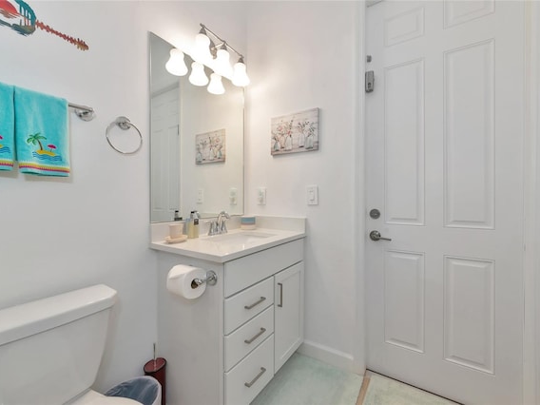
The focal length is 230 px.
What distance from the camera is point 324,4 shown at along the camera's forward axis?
1.51 meters

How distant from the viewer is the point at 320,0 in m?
1.53

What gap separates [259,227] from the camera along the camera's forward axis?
1782 mm

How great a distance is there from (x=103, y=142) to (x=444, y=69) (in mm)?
1761

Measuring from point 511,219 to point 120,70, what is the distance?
202cm

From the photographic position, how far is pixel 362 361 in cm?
141

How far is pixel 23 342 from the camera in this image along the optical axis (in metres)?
0.77

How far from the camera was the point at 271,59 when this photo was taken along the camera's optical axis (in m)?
1.77

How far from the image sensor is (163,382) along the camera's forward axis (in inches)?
48.8

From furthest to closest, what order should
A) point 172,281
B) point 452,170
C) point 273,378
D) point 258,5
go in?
point 258,5
point 273,378
point 452,170
point 172,281

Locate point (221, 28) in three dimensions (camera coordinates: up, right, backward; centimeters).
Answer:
(124, -34, -169)

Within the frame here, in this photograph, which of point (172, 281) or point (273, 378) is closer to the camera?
point (172, 281)

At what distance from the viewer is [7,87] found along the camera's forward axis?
864 millimetres

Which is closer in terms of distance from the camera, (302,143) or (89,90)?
(89,90)

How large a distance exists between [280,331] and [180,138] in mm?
1296

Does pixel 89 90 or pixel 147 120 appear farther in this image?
pixel 147 120

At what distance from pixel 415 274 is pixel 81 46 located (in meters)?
2.00

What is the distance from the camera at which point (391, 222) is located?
138cm

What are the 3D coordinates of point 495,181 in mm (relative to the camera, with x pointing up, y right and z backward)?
(106, 1120, -1099)

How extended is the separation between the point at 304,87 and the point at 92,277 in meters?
1.62

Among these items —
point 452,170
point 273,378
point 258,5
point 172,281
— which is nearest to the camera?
point 172,281

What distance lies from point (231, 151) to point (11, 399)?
1.51 metres

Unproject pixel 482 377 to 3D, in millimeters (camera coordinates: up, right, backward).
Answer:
(-897, 1090, -1140)
